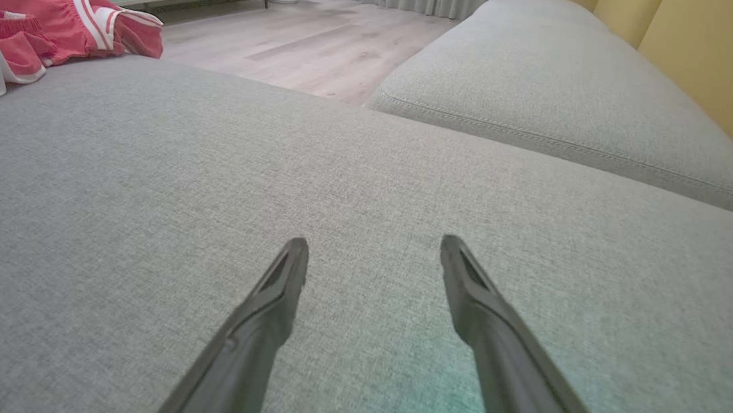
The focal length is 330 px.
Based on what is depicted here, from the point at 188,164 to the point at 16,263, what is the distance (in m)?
0.092

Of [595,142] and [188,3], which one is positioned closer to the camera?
[595,142]

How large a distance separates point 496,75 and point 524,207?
1.222 ft

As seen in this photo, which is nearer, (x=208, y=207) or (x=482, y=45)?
(x=208, y=207)

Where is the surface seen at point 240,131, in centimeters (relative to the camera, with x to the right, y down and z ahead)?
(-9.1, -5.4, 23.9)

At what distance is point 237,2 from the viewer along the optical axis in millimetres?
2853

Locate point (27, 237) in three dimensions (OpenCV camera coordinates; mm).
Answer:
(-156, 14, 145)

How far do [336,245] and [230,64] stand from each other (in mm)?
1664

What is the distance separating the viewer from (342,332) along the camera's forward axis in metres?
0.121

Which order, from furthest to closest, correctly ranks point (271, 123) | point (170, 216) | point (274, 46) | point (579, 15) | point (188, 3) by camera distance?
point (188, 3) → point (274, 46) → point (579, 15) → point (271, 123) → point (170, 216)

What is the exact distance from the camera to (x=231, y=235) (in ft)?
0.506

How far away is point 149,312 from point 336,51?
1981 millimetres

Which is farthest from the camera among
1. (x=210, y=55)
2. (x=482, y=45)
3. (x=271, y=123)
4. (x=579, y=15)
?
(x=210, y=55)

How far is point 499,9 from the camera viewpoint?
1.178 meters

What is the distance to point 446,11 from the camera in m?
3.200

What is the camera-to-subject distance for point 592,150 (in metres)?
0.400

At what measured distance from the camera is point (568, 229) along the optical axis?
0.604ft

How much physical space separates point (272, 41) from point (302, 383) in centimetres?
215.1

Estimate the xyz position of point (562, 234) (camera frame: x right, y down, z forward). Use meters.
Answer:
(0.108, 0.016, 0.179)

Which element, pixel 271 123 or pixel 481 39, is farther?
pixel 481 39

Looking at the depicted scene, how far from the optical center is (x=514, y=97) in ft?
1.483

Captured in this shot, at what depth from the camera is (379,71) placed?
1670mm
